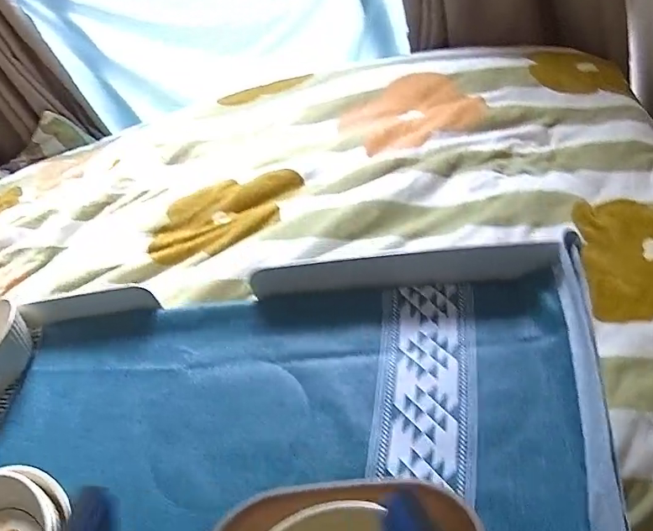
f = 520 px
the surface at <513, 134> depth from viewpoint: 861 mm
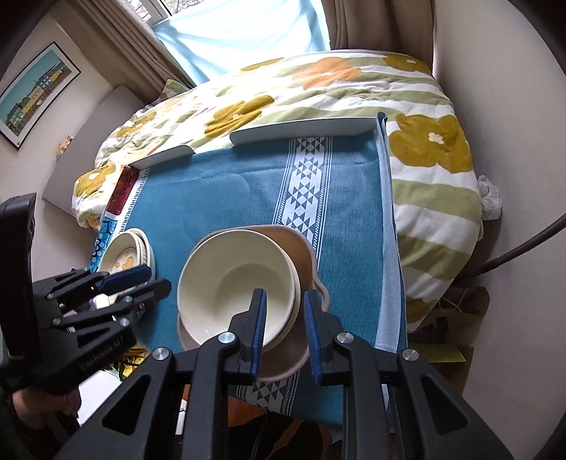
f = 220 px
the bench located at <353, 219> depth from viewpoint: 256 mm
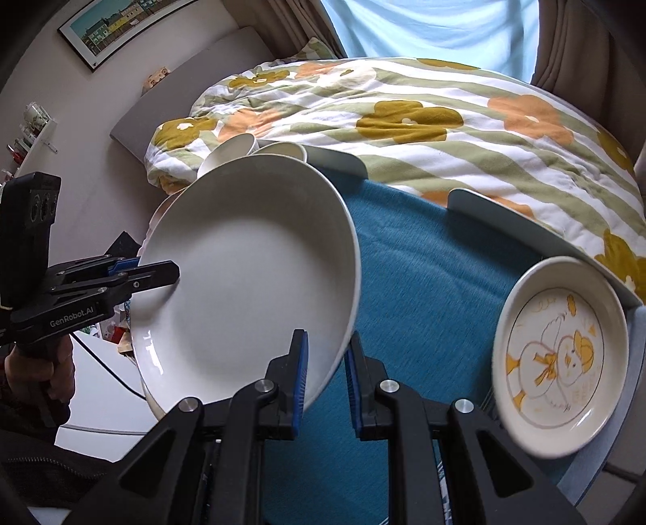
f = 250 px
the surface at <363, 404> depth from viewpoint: 71 mm
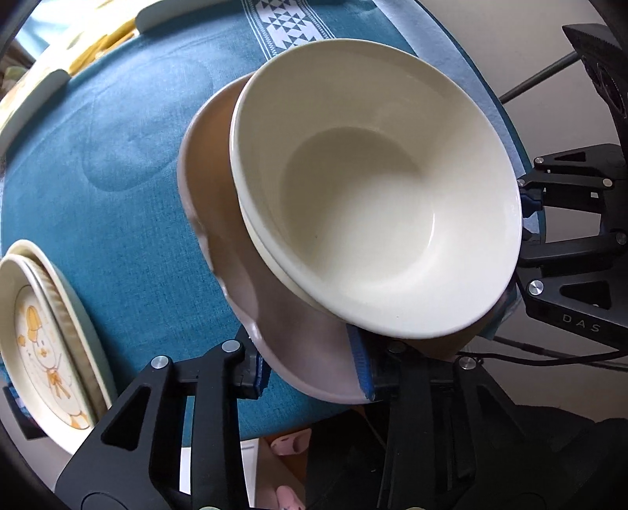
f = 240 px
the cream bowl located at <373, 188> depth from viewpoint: 118 mm
